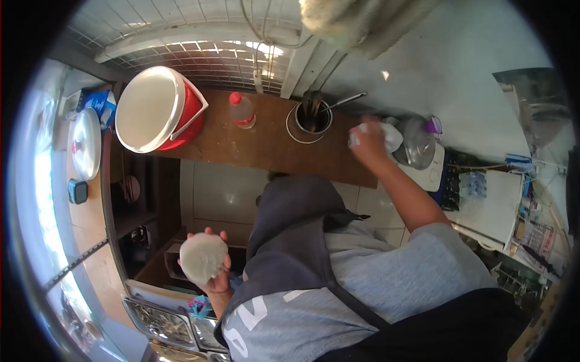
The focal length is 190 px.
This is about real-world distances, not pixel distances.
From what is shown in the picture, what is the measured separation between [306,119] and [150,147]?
1.814 feet

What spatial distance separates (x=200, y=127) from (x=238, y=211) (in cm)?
66.8

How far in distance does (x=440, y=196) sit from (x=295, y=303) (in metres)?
1.405

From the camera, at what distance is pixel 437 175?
0.960m

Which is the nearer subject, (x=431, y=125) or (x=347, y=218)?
(x=347, y=218)

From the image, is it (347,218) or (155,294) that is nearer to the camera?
(347,218)

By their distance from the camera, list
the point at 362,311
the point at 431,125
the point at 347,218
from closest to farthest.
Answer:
the point at 362,311 → the point at 347,218 → the point at 431,125

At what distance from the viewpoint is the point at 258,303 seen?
0.149 m

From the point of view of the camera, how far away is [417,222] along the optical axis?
29.1 cm

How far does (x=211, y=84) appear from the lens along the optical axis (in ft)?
2.141

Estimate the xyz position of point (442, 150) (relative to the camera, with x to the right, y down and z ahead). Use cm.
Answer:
(98.9, -28.9, 95.2)

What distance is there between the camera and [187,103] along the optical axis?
0.464m

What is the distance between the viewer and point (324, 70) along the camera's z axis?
47.9 centimetres

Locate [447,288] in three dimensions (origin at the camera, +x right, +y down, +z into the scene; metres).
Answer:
(0.122, 0.078, 0.097)

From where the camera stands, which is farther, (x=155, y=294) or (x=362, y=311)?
(x=155, y=294)

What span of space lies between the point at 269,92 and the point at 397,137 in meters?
0.555

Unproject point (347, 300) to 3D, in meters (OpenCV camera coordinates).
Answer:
(0.042, 0.088, 0.131)

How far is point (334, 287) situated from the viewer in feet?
0.469

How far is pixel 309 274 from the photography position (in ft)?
0.528

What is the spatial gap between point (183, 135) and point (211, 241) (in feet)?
1.820

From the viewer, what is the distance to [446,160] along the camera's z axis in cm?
103.4

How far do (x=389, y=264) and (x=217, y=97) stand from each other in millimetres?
825

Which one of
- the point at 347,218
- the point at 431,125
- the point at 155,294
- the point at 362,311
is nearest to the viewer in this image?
the point at 362,311
